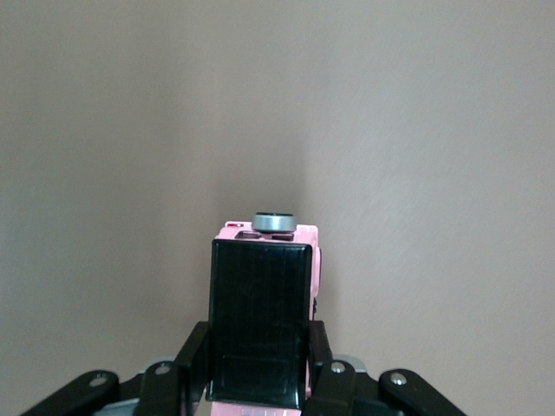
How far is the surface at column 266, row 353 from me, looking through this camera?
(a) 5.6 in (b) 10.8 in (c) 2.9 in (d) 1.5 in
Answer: a
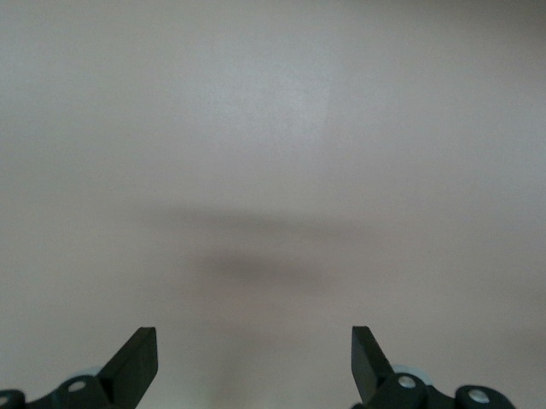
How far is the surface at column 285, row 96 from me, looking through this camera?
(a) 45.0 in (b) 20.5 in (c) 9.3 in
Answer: b
